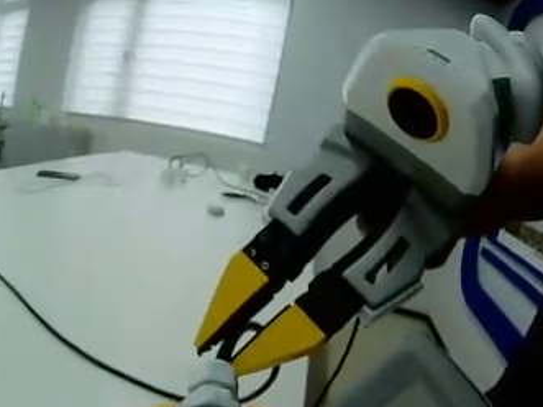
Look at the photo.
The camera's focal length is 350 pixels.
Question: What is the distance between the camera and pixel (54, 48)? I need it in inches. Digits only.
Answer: 101.7

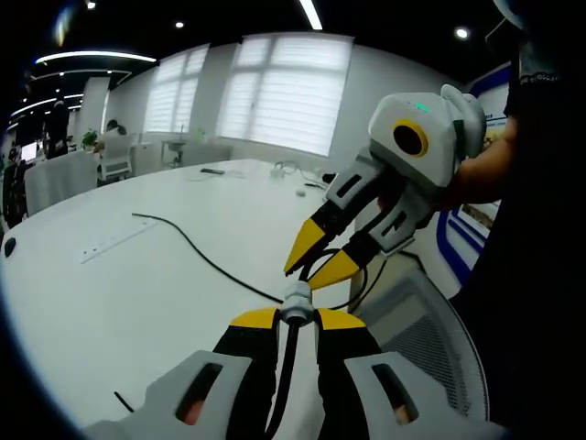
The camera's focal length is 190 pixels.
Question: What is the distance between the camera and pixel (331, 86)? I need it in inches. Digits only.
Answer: 79.4

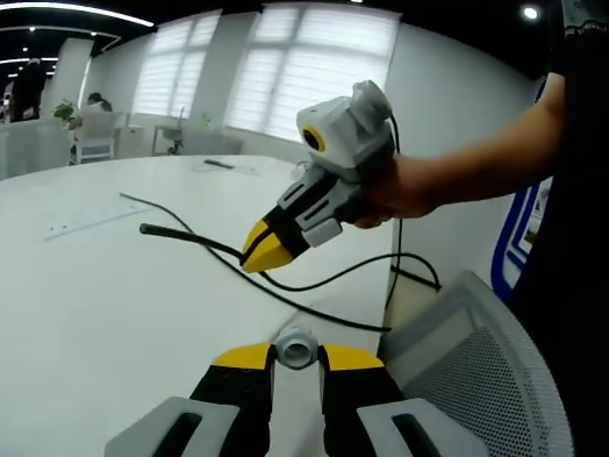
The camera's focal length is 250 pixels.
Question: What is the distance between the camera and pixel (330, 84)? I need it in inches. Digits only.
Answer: 90.9

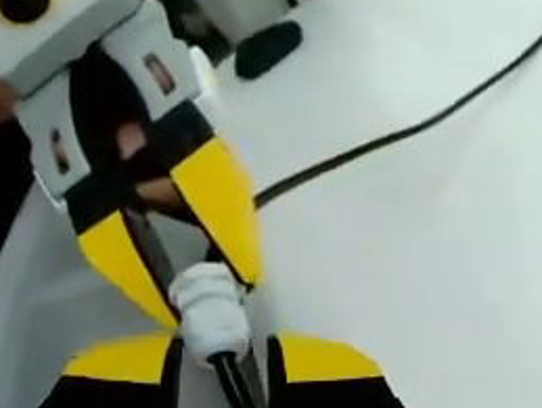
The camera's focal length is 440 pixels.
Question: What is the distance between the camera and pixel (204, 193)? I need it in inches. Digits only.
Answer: 6.7

